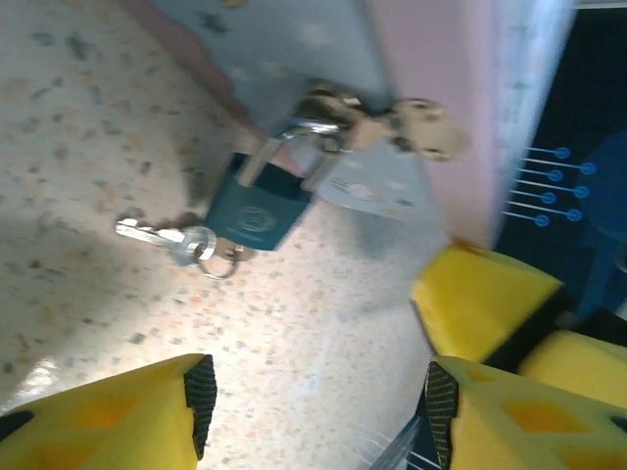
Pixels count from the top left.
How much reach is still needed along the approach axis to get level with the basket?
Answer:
I can't tell, because I don't see any basket.
Point to the padlock, then give the depth in centimeters.
Answer:
(260, 211), 10.8 cm
